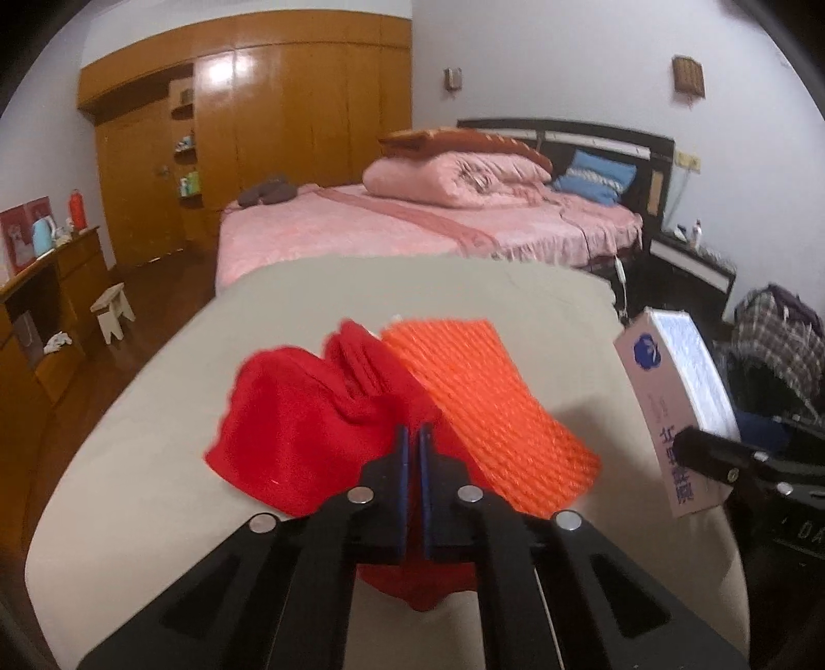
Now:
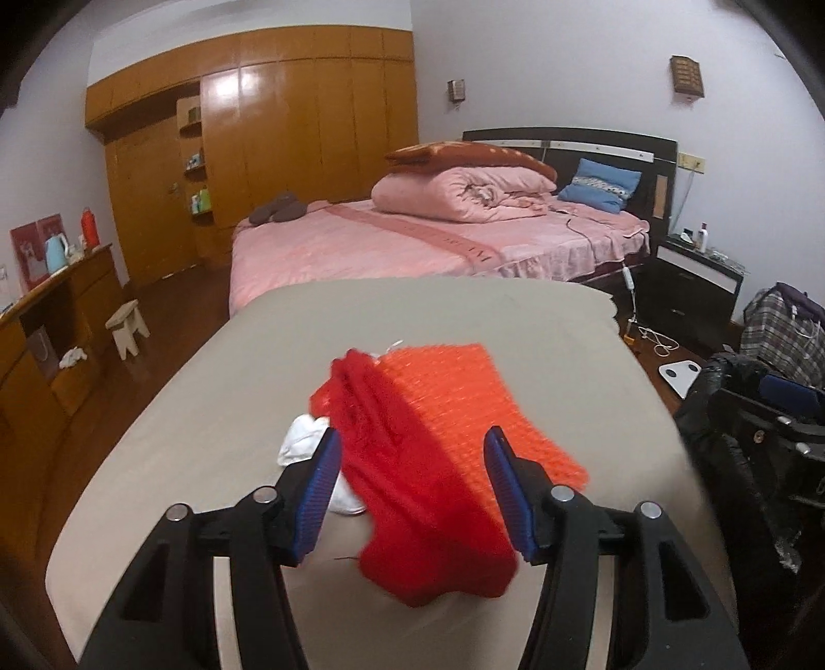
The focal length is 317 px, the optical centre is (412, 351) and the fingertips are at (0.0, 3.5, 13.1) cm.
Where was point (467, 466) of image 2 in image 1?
[481, 451]
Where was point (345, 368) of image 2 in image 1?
[341, 340]
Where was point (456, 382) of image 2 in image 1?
[463, 359]
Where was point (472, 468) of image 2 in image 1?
[485, 453]
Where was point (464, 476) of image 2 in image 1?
[478, 462]
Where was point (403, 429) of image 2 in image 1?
[409, 409]
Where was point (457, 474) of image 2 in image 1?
[470, 460]
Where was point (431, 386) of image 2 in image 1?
[438, 362]
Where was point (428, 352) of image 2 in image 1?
[434, 326]
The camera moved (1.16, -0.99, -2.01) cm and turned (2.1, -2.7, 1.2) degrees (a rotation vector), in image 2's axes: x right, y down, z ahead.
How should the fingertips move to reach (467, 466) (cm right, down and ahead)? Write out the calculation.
Same point in image 1: (481, 451)
Lens distortion: small
With the camera's turn undone = (481, 451) rotated by (-2.1, 2.7, -1.2) degrees = (500, 464)
Disparity in x = 500 − 467 = 33 px
Pixels from centre = 500 − 412 = 88 px
Depth = (focal length × move right − pixels from centre × move ahead) ÷ disparity = (317 × 1.16 − 88 × (-2.01)) ÷ 33 = (367.72 − (-176.88)) ÷ 33 = 544.6 ÷ 33 = 16.5 cm
Right of the camera ≈ 3.0 cm
Down from the camera ≈ 6.4 cm
From the fingertips = (right, down, depth) − fingertips = (3.0, 6.4, 16.5) − (0.0, 3.5, 13.1) = (3.0, 2.9, 3.4) cm
Would closing now pinch that exact spot? no
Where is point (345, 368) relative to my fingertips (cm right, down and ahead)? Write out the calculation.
Same point in image 1: (341, 340)
Lens distortion: small
With the camera's turn undone = (341, 340) rotated by (-2.1, 2.7, -1.2) degrees = (356, 353)
Disparity in y = 353 − 368 = -15 px
Pixels from centre = 353 − 351 = 2 px
Depth = (focal length × move down − pixels from centre × move ahead) ÷ disparity = (317 × (-0.99) − 2 × (-2.01)) ÷ (-15) = (-313.83 − (-4.02)) ÷ (-15) = -309.81 ÷ (-15) = 20.7 cm
Right of the camera = (x − centre x) × depth ÷ focal length = (345 − 412) × 20.7 ÷ 317 = -4.4 cm
Down from the camera = (y − centre y) × depth ÷ focal length = (368 − 351) × 20.7 ÷ 317 = 1.1 cm
From the fingertips = (right, down, depth) − fingertips = (-4.4, 1.1, 20.7) − (0.0, 3.5, 13.1) = (-4.4, -2.4, 7.6) cm
Would closing now pinch that exact spot? no
